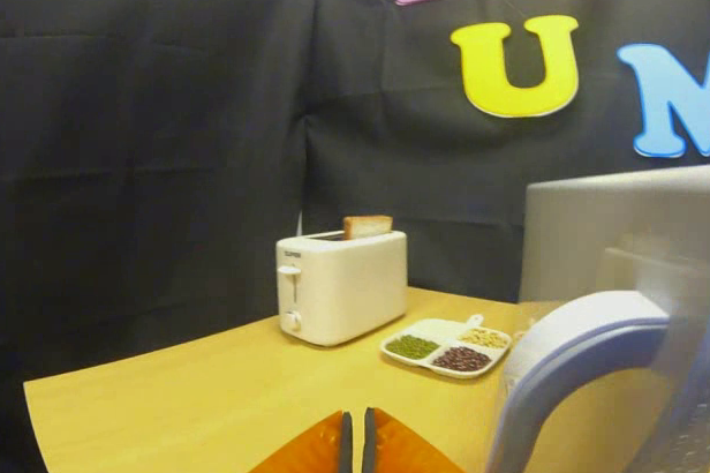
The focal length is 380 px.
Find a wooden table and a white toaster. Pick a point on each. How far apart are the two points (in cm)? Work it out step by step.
Wooden table: at (172, 412), depth ≈ 33.4 cm
White toaster: at (339, 287), depth ≈ 51.2 cm
Offset in the image plane ≈ 22.2 cm
Depth offset = 51.2 - 33.4 = 17.8 cm
Total distance = √(offset in the image plane² + depth offset²) = √(22.2² + 17.8²) = 28.5 cm
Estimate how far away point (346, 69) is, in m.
0.901
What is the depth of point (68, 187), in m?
0.579
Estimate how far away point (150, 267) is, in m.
0.739
